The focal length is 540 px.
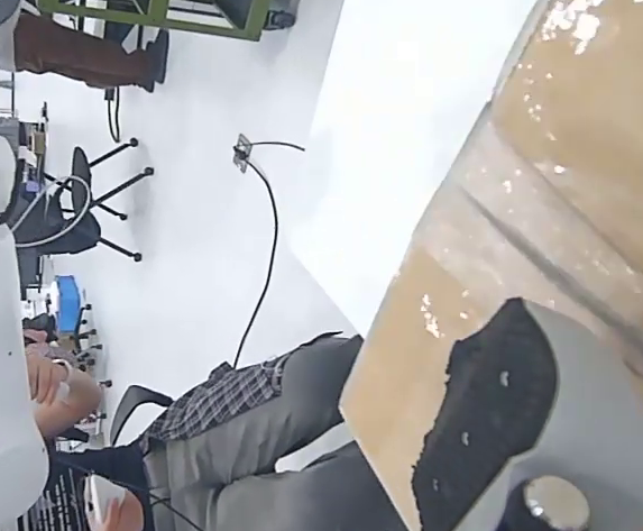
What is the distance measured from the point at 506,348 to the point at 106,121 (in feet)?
12.407

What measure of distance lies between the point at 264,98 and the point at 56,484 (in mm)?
1436

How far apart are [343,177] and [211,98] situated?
6.231 feet

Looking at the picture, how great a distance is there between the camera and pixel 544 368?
85 millimetres

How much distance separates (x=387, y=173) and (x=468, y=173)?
0.957ft

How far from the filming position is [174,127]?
2607mm

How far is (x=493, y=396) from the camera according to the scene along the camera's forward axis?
0.088 meters

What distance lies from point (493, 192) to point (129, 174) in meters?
3.342

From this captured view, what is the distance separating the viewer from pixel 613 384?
85mm

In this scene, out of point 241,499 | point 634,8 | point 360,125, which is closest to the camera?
point 634,8

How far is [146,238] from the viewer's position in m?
3.001

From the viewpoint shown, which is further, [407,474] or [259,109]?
[259,109]

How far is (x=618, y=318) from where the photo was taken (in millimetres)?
135

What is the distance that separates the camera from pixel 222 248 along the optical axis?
87.36 inches

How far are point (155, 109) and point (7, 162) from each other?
258.4 centimetres

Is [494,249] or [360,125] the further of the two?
[360,125]

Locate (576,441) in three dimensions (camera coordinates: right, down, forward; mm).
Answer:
(34, 24, 78)

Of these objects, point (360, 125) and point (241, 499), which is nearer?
point (360, 125)

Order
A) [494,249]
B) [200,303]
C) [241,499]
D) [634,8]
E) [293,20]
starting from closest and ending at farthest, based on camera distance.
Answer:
1. [634,8]
2. [494,249]
3. [241,499]
4. [293,20]
5. [200,303]

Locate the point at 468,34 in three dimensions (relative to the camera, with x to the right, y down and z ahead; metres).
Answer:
(0.093, -0.150, 0.378)

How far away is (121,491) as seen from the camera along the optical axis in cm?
87.9

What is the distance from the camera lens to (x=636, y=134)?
0.423 feet

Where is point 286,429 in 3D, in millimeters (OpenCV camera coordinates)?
(-62, 276, 900)
